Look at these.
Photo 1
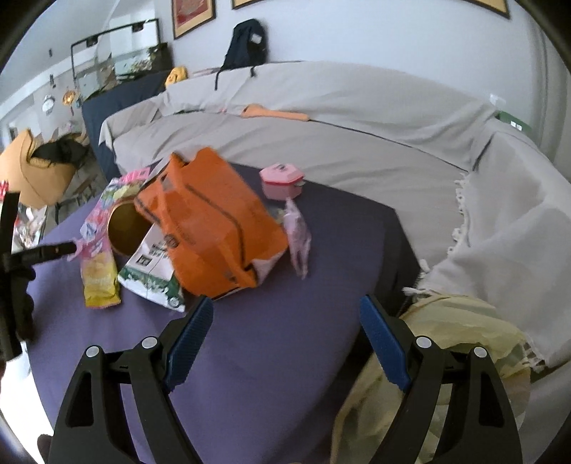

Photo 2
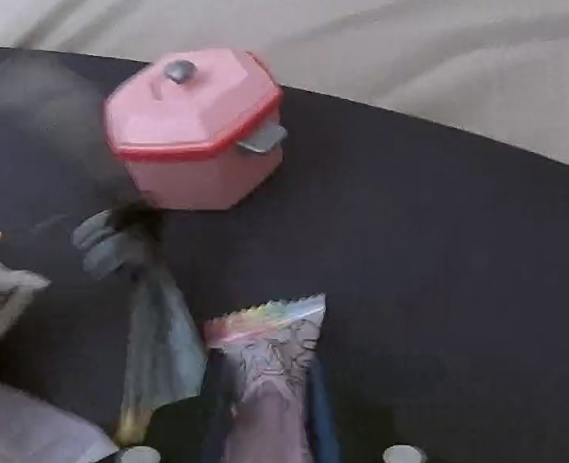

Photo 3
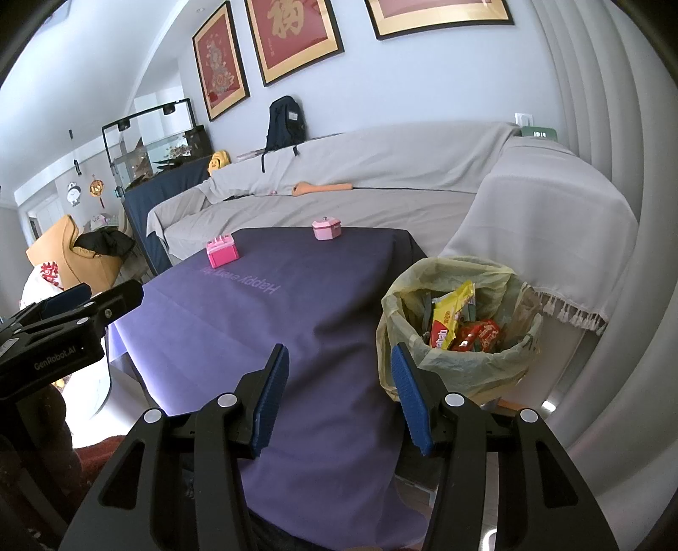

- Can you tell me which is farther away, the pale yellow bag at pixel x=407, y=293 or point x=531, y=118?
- point x=531, y=118
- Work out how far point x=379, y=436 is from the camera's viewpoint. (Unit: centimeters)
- 26.0 cm
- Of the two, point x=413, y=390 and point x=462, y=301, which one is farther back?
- point x=462, y=301
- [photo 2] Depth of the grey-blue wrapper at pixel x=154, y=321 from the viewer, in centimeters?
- 14.4 cm
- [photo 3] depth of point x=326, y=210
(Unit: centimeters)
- 93.3 cm
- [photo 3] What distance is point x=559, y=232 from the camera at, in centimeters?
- 30.1 cm
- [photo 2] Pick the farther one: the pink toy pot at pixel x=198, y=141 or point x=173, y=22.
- point x=173, y=22
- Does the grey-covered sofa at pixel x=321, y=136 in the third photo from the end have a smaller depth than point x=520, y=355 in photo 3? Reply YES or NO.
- NO
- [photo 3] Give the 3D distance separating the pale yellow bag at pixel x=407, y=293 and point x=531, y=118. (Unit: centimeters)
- 109.3 cm
